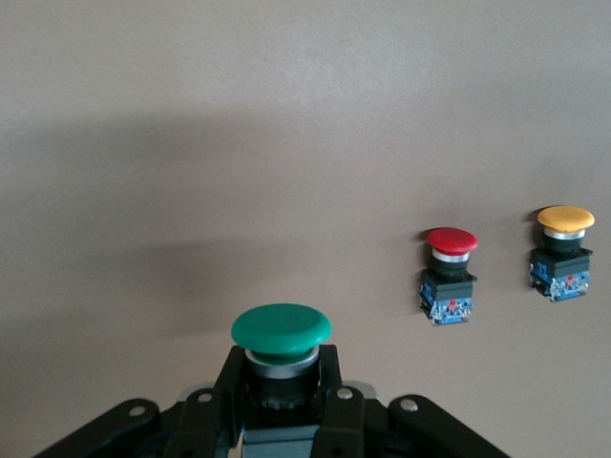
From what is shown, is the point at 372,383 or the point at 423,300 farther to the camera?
the point at 372,383

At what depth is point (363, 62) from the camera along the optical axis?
26.1 centimetres

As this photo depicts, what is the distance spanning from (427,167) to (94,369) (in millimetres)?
327

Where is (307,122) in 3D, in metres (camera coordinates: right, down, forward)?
(0.000, -0.079, 0.270)

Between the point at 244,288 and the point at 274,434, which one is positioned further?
the point at 244,288

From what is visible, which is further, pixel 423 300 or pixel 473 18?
pixel 423 300

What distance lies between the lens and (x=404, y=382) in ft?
1.185

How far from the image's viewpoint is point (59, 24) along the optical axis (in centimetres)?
23.2

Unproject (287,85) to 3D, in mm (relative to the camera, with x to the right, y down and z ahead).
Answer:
(-14, -103, 260)

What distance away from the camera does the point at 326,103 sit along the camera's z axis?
26.7 centimetres

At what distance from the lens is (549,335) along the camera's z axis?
1.199ft

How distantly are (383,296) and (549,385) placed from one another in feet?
0.743

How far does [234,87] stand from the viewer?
256mm

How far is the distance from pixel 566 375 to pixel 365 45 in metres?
0.389

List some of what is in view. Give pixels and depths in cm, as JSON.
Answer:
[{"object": "button", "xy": [281, 343], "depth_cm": 13.0}]

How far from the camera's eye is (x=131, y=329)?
0.307 metres

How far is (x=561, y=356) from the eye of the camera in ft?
1.235

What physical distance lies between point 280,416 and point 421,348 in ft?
0.821
